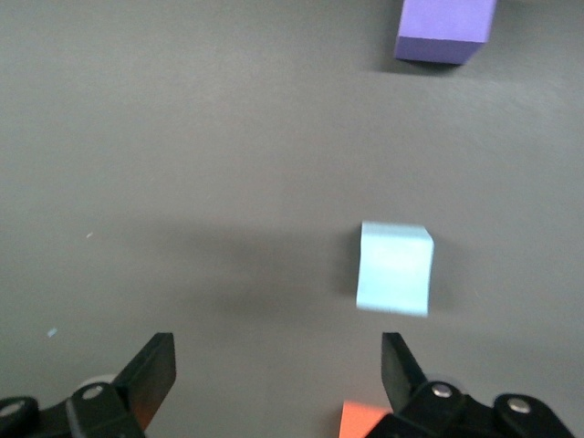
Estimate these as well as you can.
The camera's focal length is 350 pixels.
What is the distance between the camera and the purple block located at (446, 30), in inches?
approximately 10.3 in

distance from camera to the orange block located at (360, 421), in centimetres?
approximately 36.0 cm

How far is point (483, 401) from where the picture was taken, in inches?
approximately 13.9 in

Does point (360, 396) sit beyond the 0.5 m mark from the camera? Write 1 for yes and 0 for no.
0

